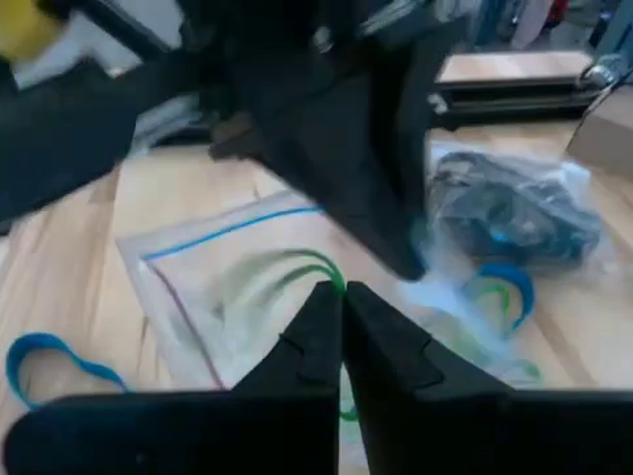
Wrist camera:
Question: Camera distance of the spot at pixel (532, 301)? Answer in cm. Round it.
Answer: 32 cm

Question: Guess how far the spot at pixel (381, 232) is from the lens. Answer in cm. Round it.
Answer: 14 cm

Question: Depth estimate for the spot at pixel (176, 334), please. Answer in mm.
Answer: 288 mm

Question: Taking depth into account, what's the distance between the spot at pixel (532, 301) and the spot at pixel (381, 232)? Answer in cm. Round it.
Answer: 24 cm

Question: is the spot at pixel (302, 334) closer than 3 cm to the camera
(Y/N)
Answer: N

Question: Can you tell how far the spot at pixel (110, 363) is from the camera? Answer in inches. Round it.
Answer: 11 in

